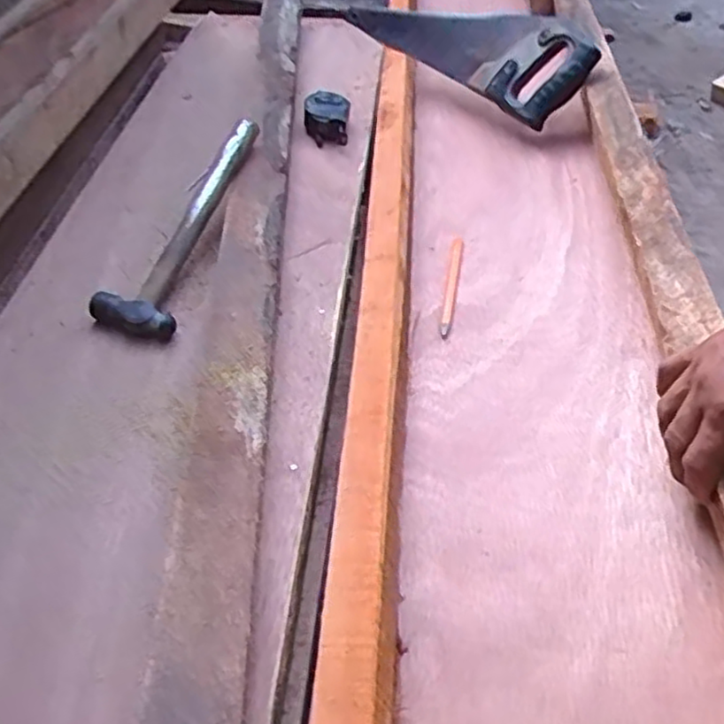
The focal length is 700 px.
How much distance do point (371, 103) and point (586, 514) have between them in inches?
26.09

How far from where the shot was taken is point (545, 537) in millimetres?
512

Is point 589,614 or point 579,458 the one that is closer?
point 589,614

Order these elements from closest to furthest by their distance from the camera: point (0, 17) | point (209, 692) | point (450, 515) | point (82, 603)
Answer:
point (209, 692), point (82, 603), point (450, 515), point (0, 17)

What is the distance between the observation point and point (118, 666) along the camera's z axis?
437 millimetres

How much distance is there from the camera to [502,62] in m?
0.901

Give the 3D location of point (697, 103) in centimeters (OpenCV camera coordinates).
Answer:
(61.3, -47.2, 127.5)

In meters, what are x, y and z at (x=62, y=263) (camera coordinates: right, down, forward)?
(-0.296, -0.097, 0.690)

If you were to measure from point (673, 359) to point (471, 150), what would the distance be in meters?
0.494

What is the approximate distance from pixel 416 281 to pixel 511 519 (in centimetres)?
30.7

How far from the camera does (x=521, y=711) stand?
17.24 inches

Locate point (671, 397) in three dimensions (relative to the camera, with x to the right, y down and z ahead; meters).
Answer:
(0.212, 0.025, 0.480)

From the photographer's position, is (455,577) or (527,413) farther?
(527,413)

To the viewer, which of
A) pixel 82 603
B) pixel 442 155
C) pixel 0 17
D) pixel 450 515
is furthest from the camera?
pixel 442 155

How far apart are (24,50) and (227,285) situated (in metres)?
0.326

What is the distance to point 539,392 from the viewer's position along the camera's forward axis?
1.986ft

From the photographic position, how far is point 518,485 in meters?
0.548

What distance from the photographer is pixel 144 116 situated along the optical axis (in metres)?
0.884

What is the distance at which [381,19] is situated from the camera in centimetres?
110.2

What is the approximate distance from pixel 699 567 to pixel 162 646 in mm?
347

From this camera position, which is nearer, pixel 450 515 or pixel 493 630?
pixel 493 630

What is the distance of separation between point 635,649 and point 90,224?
63.1 centimetres

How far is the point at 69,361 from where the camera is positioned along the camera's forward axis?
0.618 metres
